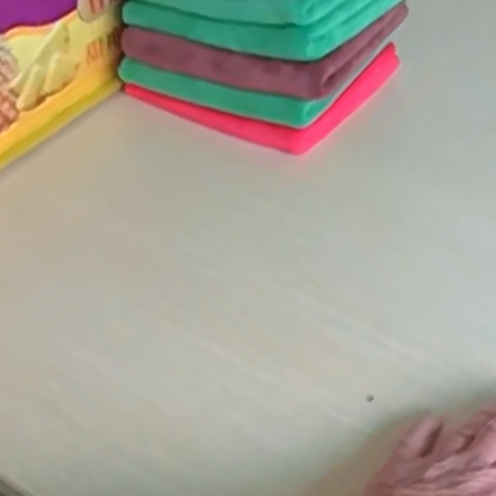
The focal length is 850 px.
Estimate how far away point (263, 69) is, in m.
0.678
